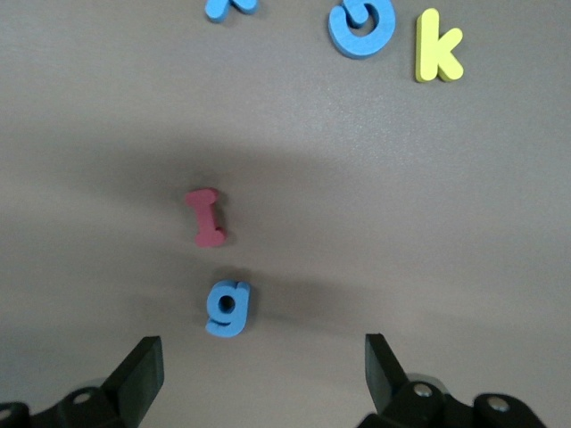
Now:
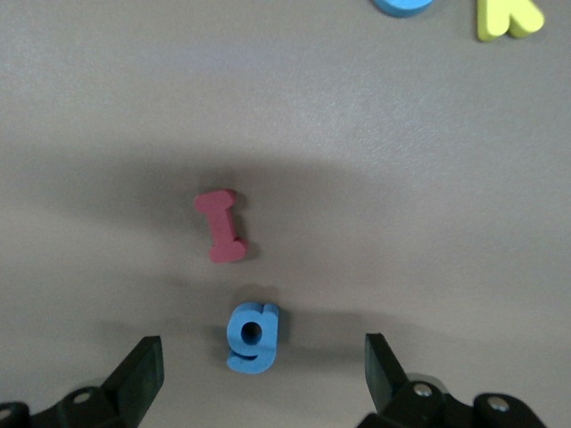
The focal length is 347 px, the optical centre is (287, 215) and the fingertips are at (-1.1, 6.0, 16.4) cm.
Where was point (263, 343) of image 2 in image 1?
[236, 312]
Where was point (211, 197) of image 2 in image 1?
[197, 194]
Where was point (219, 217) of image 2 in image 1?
[203, 210]
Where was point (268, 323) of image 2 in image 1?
[240, 296]
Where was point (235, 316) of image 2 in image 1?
[213, 290]
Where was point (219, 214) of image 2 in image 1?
[204, 208]
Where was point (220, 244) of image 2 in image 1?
[204, 232]
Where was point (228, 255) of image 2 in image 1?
[210, 241]
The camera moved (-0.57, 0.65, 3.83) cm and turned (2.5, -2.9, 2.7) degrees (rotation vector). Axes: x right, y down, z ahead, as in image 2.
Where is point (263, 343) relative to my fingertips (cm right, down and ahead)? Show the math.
Match in image 1: (236, 312)
Lens distortion: small
With the camera's turn undone = (236, 312) rotated by (-2.5, 2.9, -2.7) degrees = (258, 330)
Parallax in y = 330 - 343 = -13 px
Pixels from centre = 330 - 215 = 115 px
Depth = (focal length * move down - pixels from centre * move ahead) / parallax = (347 * 0.65 - 115 * 3.83) / (-13) = (225.55 - 440.45) / (-13) = -214.9 / (-13) = 16.5 cm
Right of the camera = (x - centre x) * depth / focal length = (263 - 287) * 16.5 / 347 = -1.1 cm
Down from the camera = (y - centre y) * depth / focal length = (343 - 215) * 16.5 / 347 = 6.1 cm
Offset = (right, down, depth) - fingertips = (-1.1, 6.1, 16.5) - (-1.1, 6.0, 16.4) = (0.0, 0.1, 0.1) cm
If I closed now, would that point be between the fingertips? yes
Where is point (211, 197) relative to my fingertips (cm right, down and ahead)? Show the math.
Match in image 1: (197, 194)
Lens distortion: small
With the camera's turn undone = (197, 194) rotated by (-2.5, 2.9, -2.7) degrees = (215, 213)
Parallax in y = 213 - 197 = 16 px
Pixels from centre = 213 - 215 = -2 px
Depth = (focal length * move down - pixels from centre * move ahead) / parallax = (347 * 0.65 - (-2) * 3.83) / 16 = (225.55 - (-7.66)) / 16 = 233.21 / 16 = 14.6 cm
Right of the camera = (x - centre x) * depth / focal length = (211 - 287) * 14.6 / 347 = -3.2 cm
Down from the camera = (y - centre y) * depth / focal length = (197 - 215) * 14.6 / 347 = -0.8 cm
Offset = (right, down, depth) - fingertips = (-3.2, -0.8, 14.6) - (-1.1, 6.0, 16.4) = (-2.1, -6.8, -1.8) cm
If I closed now, would that point be between the fingertips? no
